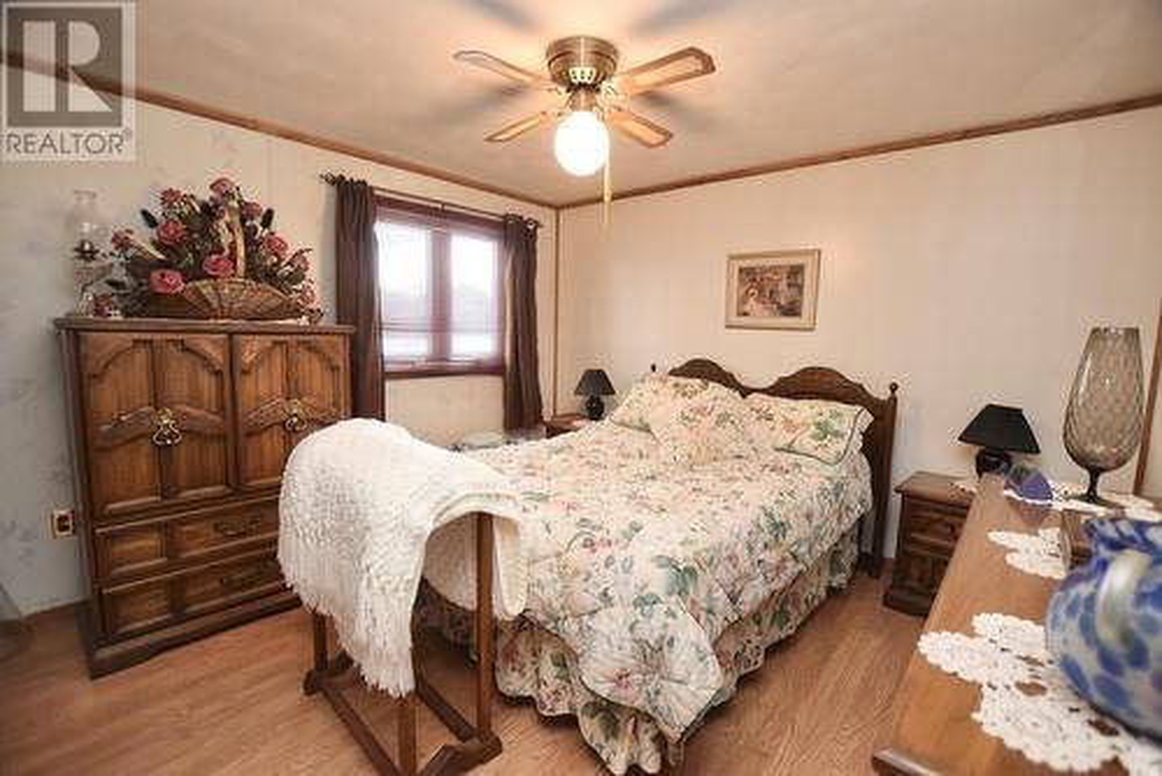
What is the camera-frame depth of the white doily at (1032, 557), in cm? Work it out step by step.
Opposite edges: (987, 535), (1059, 535)
True size across the view ≈ 17.2 cm
Size in pixels = 1059 − 987 = 72 px
Focal length ≈ 540 px
Distance = focal length × true size / size in pixels = 540 × 17.2 / 72 = 129.0 cm
